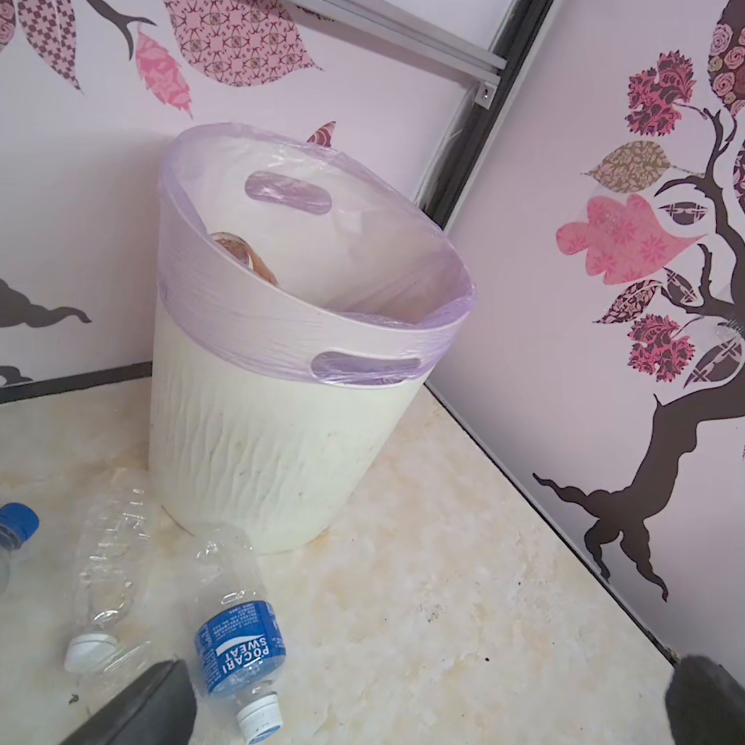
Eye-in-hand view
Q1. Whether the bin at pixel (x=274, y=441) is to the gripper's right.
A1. no

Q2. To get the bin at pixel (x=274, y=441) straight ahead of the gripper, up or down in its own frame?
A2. down

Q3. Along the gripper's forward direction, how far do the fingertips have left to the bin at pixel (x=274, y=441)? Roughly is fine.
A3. 29 centimetres

